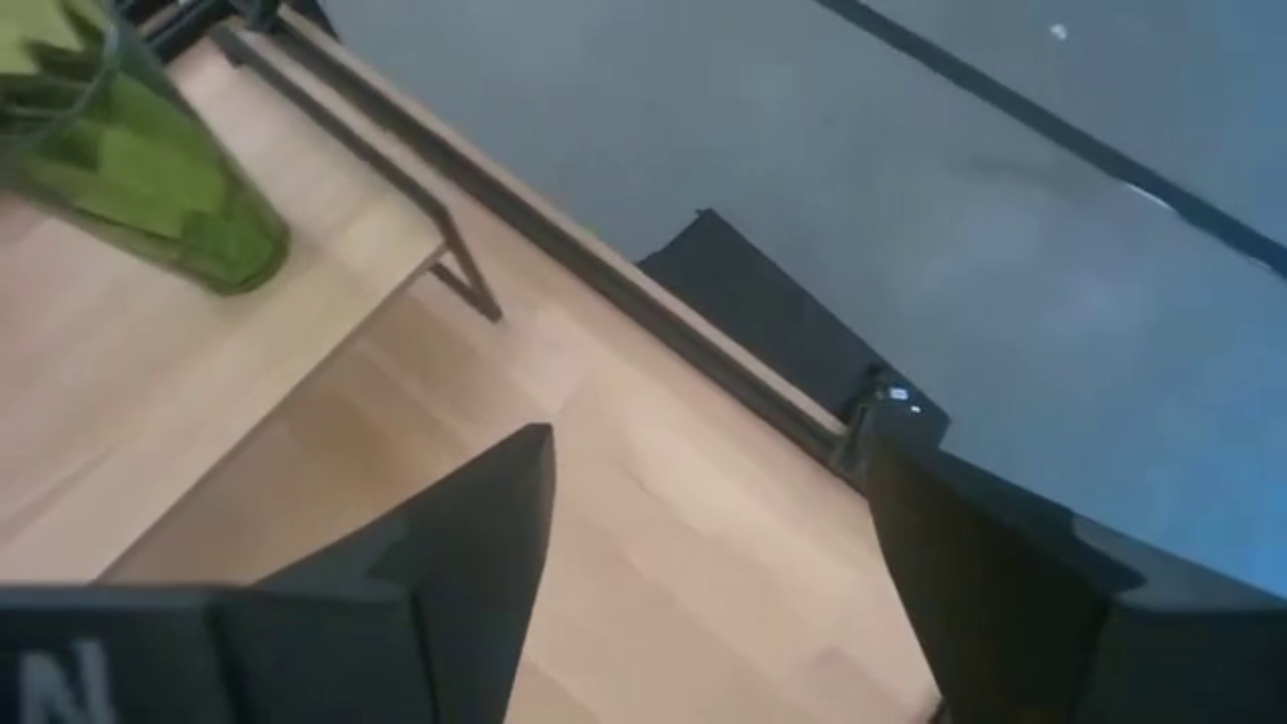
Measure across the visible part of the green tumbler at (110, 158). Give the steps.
Physical size: about 7.1 cm
Endpoints: (48, 207), (185, 101)
Size in the image = sqrt((185 - 48)^2 + (207 - 101)^2) = 173 px
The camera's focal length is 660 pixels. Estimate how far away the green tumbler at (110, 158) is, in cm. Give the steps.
Distance = focal length * physical size / size in the image = 660 * 7.1 / 173 = 27.1 cm
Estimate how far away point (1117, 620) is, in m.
0.056
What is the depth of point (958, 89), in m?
1.593
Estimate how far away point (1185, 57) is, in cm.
163.6
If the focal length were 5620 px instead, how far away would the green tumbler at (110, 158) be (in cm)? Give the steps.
Distance = focal length * physical size / size in the image = 5620 * 7.1 / 173 = 230.6 cm
